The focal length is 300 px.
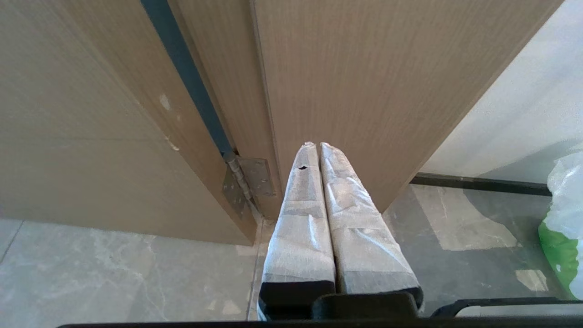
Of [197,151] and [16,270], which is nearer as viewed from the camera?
[197,151]

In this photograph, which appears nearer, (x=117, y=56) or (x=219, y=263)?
(x=117, y=56)

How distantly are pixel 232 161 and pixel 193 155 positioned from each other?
0.391ft

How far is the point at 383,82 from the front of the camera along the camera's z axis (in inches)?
9.59

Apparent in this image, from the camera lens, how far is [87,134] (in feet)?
0.877

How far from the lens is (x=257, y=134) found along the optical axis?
0.361 meters

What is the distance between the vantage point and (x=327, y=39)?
21.2 cm

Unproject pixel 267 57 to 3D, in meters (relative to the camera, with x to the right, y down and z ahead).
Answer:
(-0.020, -0.088, 0.234)

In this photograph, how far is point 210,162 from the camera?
35.7 cm

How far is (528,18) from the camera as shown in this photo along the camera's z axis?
181mm

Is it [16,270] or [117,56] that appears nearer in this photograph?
[117,56]

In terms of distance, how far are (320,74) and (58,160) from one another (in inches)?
12.26

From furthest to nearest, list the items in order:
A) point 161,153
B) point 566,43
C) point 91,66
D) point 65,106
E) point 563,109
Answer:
point 563,109 → point 566,43 → point 161,153 → point 65,106 → point 91,66

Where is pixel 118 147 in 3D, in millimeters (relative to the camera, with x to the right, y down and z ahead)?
(-166, -21, 283)

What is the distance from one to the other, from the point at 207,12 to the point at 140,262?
629 mm

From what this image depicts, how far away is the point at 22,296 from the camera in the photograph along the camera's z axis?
66.8 centimetres

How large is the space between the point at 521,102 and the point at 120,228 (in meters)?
0.811

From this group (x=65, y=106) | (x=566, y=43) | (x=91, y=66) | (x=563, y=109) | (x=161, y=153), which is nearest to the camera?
(x=91, y=66)

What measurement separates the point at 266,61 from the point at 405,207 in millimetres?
613

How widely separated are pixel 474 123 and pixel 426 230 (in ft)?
0.963

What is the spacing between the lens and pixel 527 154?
60.9cm

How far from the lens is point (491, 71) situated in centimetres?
22.0

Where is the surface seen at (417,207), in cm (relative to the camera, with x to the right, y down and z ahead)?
(31.3, 9.5, 73.8)
